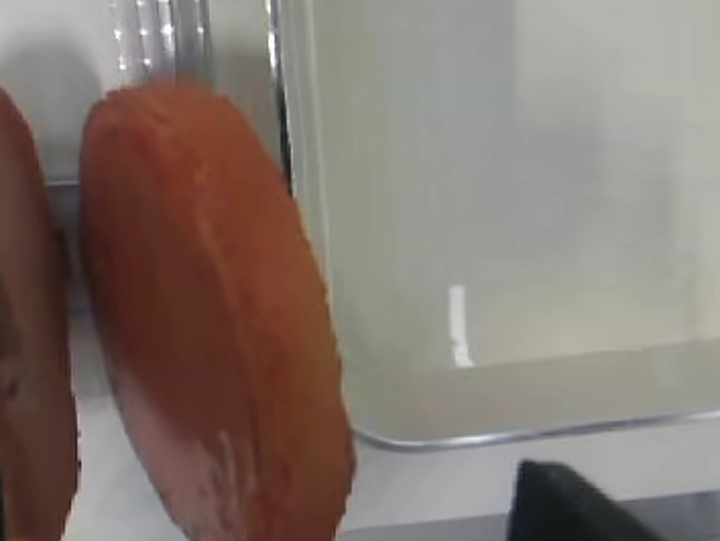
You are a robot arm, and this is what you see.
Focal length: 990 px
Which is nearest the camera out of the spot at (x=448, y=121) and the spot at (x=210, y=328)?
The spot at (x=210, y=328)
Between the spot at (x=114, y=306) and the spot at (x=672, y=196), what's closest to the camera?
The spot at (x=114, y=306)
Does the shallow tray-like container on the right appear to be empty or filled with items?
The visible part of the container appears to be empty.
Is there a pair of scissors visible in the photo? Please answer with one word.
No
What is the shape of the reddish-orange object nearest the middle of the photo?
It has an elongated, rounded oval shape.
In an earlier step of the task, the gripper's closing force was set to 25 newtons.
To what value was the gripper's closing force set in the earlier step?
The gripper's closing force was set to 25 newtons.
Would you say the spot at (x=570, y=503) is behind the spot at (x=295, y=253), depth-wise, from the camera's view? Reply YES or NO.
NO
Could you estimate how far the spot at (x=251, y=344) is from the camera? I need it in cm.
15.3 centimeters
